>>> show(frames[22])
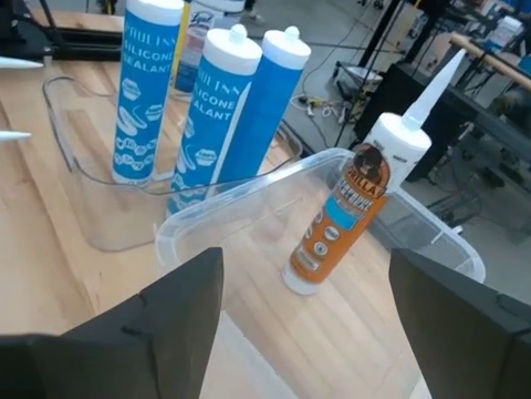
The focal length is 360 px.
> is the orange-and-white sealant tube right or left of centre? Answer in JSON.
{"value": "right"}
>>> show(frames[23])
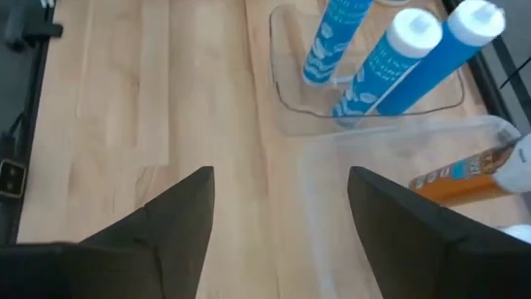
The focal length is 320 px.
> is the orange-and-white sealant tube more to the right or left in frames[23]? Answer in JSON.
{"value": "right"}
